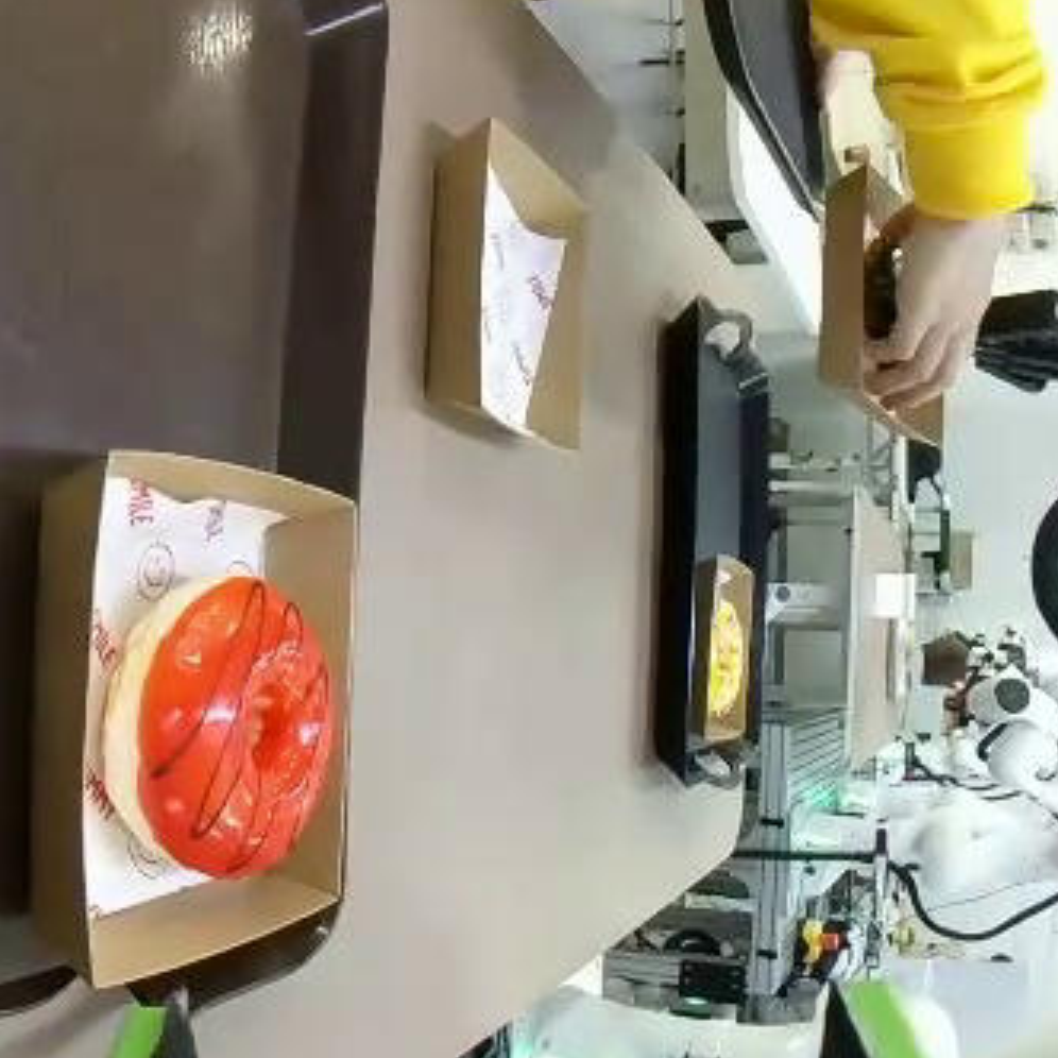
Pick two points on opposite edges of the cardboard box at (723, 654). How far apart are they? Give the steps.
Physical size ≈ 15.1 cm
Opposite edges: (723, 556), (723, 737)
Size in the image = 737 - 556 = 181 px
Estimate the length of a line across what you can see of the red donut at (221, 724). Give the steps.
Physical size ≈ 8.8 cm
Opposite edges: (218, 581), (218, 874)
Size in the image = 874 - 581 = 293 px
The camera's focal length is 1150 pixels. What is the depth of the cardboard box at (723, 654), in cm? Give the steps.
Distance = focal length · physical size / size in the image = 1150 · 15.1 / 181 = 95.9 cm
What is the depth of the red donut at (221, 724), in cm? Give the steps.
Distance = focal length · physical size / size in the image = 1150 · 8.8 / 293 = 34.5 cm
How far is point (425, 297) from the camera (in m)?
0.52
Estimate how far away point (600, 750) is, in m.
0.76
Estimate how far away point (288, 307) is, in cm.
41.3
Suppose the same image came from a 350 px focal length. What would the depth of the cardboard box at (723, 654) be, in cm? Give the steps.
Distance = focal length · physical size / size in the image = 350 · 15.1 / 181 = 29.2 cm
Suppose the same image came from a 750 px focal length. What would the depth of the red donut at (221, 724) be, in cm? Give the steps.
Distance = focal length · physical size / size in the image = 750 · 8.8 / 293 = 22.5 cm
